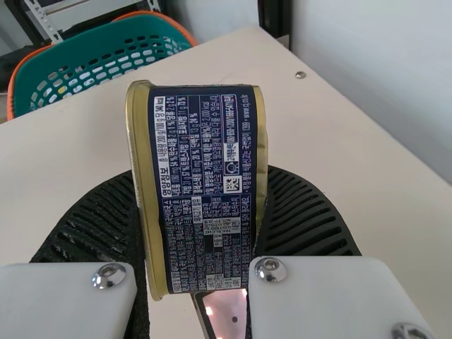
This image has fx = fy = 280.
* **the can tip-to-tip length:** 0.077 m.
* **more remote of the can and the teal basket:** The teal basket.
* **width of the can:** 0.046 m.
